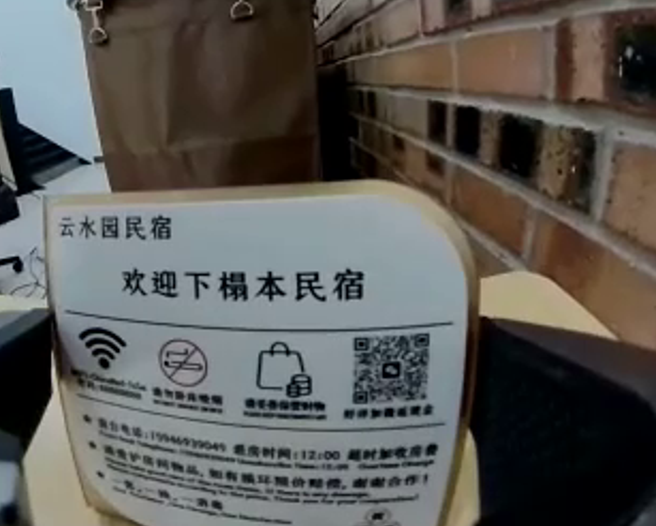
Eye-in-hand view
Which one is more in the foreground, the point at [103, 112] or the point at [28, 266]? The point at [103, 112]
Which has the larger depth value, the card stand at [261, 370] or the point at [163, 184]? The point at [163, 184]
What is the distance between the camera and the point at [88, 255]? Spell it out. Seven centimetres
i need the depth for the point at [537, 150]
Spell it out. Twenty centimetres
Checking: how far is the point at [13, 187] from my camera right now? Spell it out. Two hundred forty-five centimetres
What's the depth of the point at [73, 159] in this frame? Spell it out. Three hundred fifty-two centimetres
